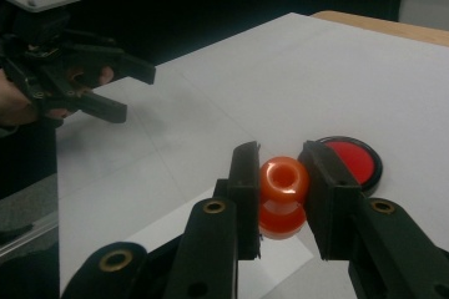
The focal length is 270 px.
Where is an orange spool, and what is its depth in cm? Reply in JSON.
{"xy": [284, 177], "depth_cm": 9.6}
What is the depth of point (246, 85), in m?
0.383
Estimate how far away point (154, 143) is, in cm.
31.6
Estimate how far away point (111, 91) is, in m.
0.439
